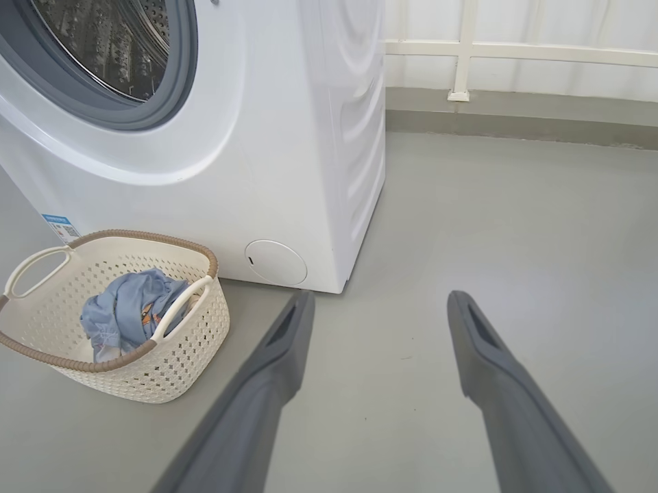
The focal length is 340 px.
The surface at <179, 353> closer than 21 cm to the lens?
No.
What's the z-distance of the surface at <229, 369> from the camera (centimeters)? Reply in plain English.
I'd say 52.0 cm.
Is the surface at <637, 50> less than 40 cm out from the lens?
No.
